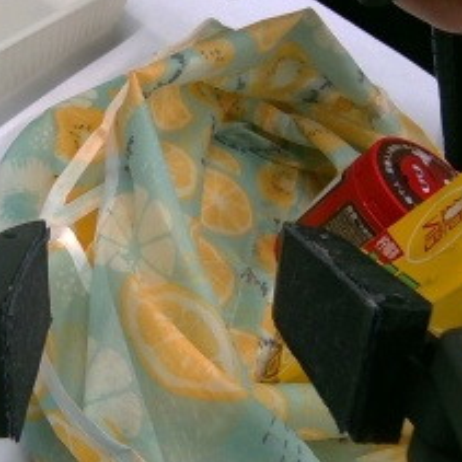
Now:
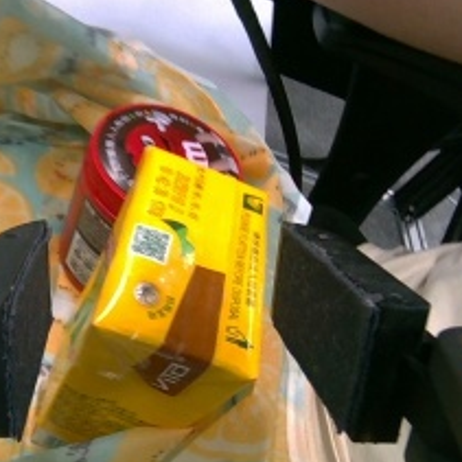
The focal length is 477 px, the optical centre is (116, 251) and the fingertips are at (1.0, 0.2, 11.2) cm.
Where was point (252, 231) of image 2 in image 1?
out of view
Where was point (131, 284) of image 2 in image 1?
out of view
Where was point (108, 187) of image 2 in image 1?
[387, 197]
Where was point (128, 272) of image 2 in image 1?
out of view
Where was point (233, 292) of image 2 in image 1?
out of view
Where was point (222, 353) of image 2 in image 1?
out of view
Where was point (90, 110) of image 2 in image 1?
[329, 137]
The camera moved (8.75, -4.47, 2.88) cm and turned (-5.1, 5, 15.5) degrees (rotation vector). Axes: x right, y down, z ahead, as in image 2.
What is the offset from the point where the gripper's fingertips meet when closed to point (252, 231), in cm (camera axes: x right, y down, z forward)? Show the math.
In image 1: out of view, so can't triangulate
Estimated depth ~ 13.3 cm
Right of the camera = (x - centre x) * depth / focal length = (252 - 116) * 13.3 / 477 = 3.8 cm
Down from the camera = (y - centre y) * depth / focal length = (231 - 251) * 13.3 / 477 = -0.6 cm
Offset = (right, down, depth) - fingertips = (3.8, -0.6, 13.3) - (1.0, 0.2, 11.2) = (2.8, -0.8, 2.1) cm
Between the fingers? no
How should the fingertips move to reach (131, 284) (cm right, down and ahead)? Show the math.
In image 1: out of view, so can't triangulate
Estimated depth ~ 11.1 cm
Right of the camera = (x - centre x) * depth / focal length = (131 - 116) * 11.1 / 477 = 0.3 cm
Down from the camera = (y - centre y) * depth / focal length = (284 - 251) * 11.1 / 477 = 0.8 cm
Offset = (right, down, depth) - fingertips = (0.3, 0.8, 11.1) - (1.0, 0.2, 11.2) = (-0.7, 0.6, -0.1) cm
Between the fingers? yes
